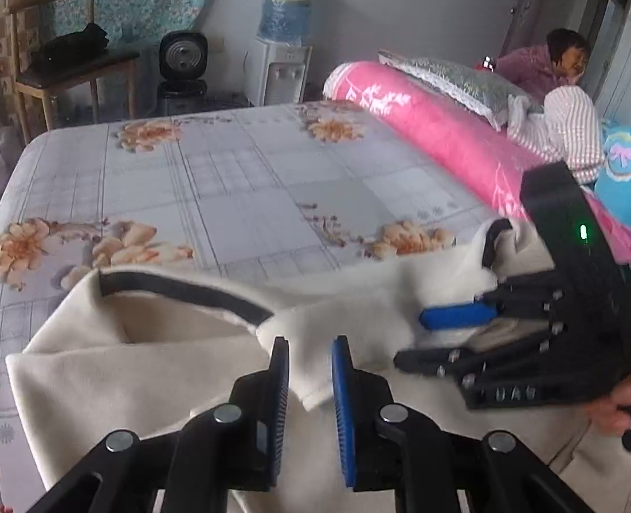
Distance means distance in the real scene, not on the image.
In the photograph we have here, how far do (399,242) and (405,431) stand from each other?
0.914ft

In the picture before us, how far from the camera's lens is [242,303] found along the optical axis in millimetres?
206

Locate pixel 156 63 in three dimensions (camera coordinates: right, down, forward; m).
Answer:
(-0.721, -0.884, 1.314)

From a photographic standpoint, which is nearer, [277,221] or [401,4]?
[277,221]

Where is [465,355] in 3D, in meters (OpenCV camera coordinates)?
(0.079, 0.052, 0.169)

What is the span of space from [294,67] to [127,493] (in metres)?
1.783

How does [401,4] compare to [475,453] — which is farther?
[401,4]

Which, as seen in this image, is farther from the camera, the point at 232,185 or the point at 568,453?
the point at 232,185

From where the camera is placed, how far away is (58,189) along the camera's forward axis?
0.302 metres

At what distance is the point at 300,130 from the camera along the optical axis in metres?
0.481

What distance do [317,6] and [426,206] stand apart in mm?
1685

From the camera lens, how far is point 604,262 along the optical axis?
4.79 inches

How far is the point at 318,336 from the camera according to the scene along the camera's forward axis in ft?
0.669

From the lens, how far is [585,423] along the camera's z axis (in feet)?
0.626

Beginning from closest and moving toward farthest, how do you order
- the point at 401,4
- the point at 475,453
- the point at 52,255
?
1. the point at 475,453
2. the point at 52,255
3. the point at 401,4

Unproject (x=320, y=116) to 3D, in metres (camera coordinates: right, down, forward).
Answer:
(0.008, -0.219, 0.523)

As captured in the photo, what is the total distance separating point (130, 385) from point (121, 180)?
24.6 cm

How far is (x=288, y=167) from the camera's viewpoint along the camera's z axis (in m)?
0.401

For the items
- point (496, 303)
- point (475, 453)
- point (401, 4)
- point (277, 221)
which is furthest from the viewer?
point (401, 4)

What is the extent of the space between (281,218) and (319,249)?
5.0 centimetres

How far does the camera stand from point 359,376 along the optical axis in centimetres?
9.5

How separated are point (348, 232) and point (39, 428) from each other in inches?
11.67

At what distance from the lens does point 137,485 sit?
0.056m
